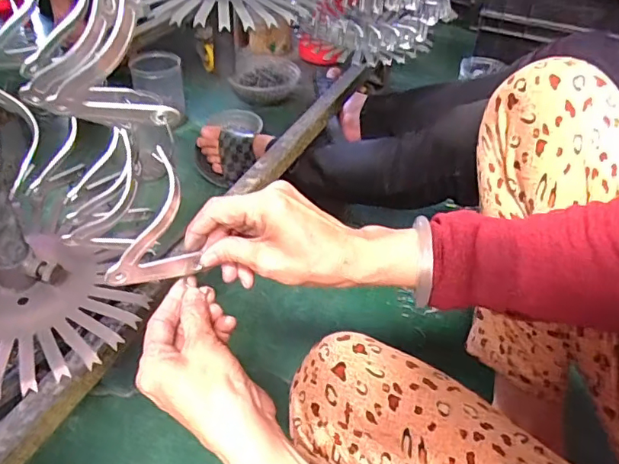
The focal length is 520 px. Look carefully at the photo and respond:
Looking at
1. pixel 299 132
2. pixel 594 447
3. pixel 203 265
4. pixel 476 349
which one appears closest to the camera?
pixel 203 265

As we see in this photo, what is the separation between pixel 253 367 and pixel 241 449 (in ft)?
1.285

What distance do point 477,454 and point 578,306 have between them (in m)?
0.122

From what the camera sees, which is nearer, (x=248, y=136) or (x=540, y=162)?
(x=540, y=162)

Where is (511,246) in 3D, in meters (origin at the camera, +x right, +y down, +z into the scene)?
(0.131, 0.010, 0.339)

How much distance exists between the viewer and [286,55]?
4.139 feet

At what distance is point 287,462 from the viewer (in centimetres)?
30.2

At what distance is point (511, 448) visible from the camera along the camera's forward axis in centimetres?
36.6

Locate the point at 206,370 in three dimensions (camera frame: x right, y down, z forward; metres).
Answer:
(-0.063, 0.085, 0.324)

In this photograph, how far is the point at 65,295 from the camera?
42.6 centimetres

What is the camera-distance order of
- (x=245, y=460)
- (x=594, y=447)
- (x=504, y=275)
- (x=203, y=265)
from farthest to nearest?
1. (x=594, y=447)
2. (x=203, y=265)
3. (x=504, y=275)
4. (x=245, y=460)

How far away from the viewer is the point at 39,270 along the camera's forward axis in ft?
1.367

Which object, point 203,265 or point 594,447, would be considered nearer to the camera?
point 203,265

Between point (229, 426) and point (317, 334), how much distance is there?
422 mm

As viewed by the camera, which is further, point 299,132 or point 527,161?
point 299,132

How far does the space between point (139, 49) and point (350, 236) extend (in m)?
0.883

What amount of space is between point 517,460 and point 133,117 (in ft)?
1.115

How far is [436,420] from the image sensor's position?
1.243 feet

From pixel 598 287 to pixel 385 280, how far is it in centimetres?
13.2

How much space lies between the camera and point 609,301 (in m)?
0.327

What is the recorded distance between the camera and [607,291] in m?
0.325

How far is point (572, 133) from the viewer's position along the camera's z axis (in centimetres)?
43.5

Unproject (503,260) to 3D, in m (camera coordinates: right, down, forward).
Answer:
(0.125, 0.018, 0.338)
